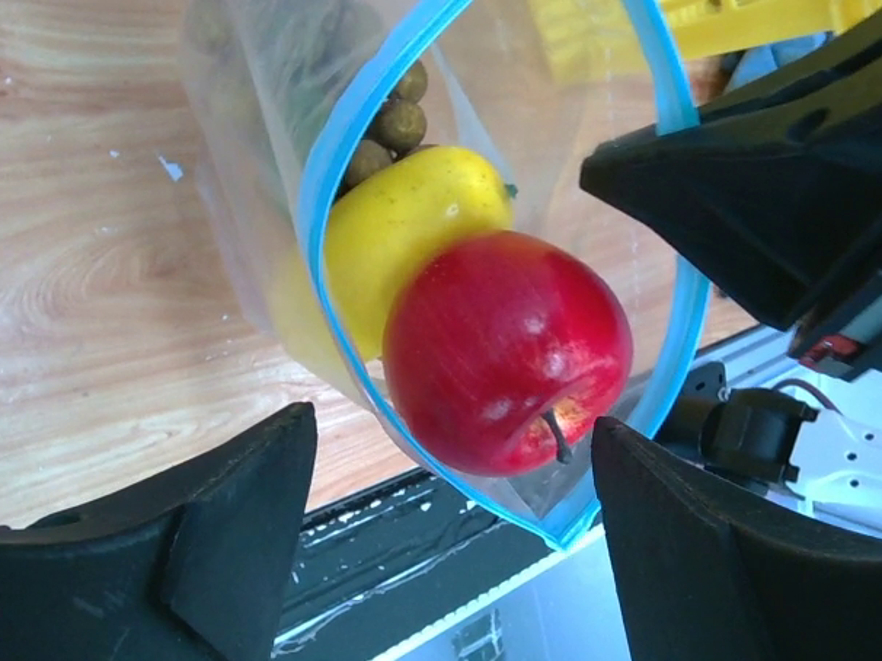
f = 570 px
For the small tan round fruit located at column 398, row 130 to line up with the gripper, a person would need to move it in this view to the right.
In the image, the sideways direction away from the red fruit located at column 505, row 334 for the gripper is left.
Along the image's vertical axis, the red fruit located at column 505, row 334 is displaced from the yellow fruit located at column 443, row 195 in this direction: down.
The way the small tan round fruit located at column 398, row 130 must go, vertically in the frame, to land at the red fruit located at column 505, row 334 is down.
